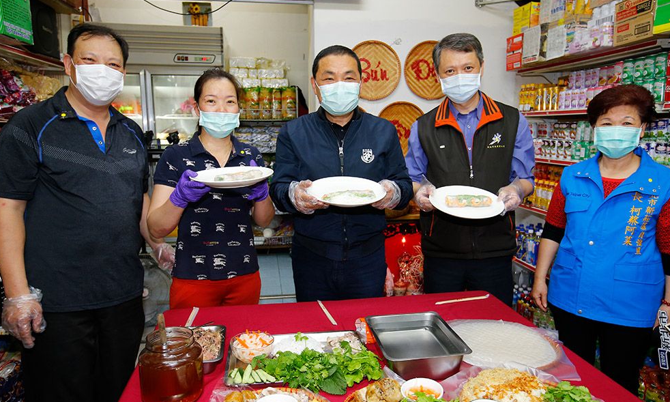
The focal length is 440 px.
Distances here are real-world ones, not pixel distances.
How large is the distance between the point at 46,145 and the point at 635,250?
9.28ft

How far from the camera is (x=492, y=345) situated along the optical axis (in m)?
1.59

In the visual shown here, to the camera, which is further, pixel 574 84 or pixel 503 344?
pixel 574 84

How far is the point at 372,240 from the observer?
95.8 inches

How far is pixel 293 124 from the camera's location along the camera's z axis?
2.50m

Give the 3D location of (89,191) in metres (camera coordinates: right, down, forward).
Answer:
(-1.11, -0.04, 1.98)

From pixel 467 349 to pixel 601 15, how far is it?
3095mm

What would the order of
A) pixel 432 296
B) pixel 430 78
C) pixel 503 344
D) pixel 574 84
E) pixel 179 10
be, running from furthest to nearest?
pixel 179 10
pixel 430 78
pixel 574 84
pixel 432 296
pixel 503 344

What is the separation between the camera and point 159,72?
20.6 ft

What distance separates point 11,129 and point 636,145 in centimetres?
291

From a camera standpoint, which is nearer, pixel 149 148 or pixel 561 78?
pixel 561 78

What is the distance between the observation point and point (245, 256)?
228 centimetres

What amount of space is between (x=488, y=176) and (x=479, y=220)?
0.26 metres

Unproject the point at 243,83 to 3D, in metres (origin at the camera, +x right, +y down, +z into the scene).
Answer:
(-1.34, -1.73, 6.47)

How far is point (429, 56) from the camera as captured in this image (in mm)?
4738

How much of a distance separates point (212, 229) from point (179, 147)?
0.47 meters

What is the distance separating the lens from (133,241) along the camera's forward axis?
2.16m

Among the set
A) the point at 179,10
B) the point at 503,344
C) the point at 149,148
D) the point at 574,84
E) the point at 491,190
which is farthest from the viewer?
the point at 179,10

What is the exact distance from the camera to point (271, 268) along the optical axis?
6.20 m

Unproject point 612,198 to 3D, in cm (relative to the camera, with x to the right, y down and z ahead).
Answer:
(140, -1, 222)

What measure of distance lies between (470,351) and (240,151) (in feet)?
5.13

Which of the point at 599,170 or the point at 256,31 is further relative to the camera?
the point at 256,31

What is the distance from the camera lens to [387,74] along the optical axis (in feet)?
15.3
